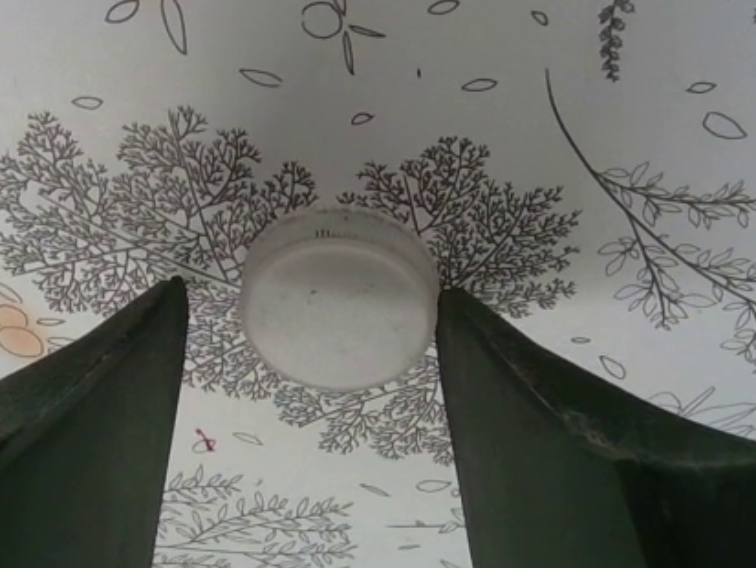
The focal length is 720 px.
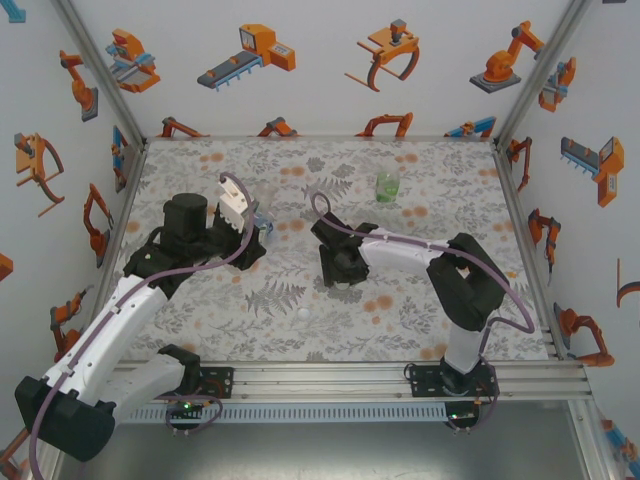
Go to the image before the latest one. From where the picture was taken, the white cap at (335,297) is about 139 mm away.
